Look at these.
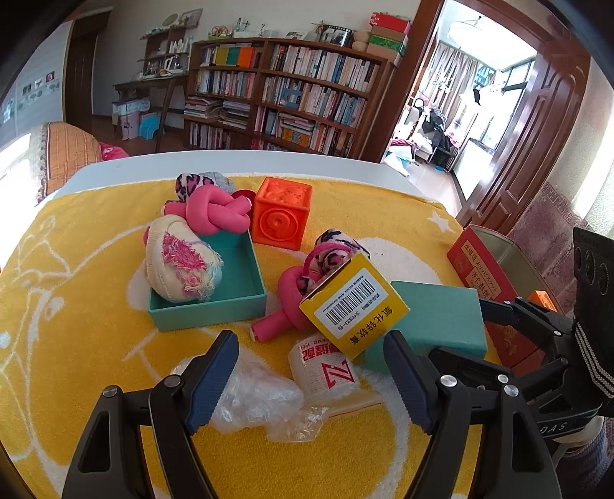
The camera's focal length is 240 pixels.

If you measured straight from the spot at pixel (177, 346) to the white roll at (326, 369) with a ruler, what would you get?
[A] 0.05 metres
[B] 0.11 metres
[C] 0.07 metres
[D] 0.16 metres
[B] 0.11 metres
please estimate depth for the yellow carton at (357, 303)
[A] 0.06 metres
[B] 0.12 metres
[B] 0.12 metres
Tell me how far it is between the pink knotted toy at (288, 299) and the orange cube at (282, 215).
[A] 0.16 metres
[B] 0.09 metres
[B] 0.09 metres
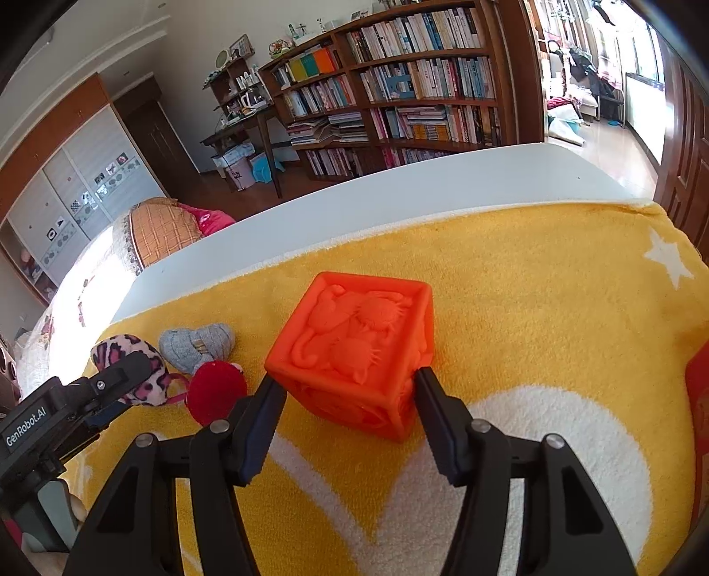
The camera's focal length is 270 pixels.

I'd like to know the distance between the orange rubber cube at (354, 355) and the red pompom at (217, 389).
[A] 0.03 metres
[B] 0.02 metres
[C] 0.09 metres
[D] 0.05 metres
[C] 0.09 metres
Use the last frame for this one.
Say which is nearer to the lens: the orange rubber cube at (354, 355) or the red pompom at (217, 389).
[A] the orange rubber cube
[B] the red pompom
[A] the orange rubber cube
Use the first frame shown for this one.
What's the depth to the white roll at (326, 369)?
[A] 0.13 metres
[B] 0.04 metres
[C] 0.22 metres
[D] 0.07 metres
[A] 0.13 metres
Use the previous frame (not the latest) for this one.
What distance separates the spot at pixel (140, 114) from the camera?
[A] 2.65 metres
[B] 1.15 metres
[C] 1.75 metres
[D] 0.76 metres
[C] 1.75 metres
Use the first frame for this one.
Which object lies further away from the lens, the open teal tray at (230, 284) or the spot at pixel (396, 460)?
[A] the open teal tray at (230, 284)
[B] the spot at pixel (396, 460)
[A] the open teal tray at (230, 284)
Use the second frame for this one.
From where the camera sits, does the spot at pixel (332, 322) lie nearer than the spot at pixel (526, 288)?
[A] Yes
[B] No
[A] Yes
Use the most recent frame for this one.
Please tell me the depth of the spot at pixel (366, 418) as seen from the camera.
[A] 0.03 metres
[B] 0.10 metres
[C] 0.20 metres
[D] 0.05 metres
[B] 0.10 metres
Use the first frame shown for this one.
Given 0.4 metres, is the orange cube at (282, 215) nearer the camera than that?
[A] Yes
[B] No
[A] Yes
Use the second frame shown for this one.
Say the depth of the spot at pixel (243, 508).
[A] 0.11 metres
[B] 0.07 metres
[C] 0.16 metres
[A] 0.11 metres
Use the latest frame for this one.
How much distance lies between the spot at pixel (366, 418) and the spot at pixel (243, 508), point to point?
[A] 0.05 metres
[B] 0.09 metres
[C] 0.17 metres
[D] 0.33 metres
[B] 0.09 metres
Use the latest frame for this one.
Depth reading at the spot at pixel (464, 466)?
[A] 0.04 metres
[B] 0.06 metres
[B] 0.06 metres
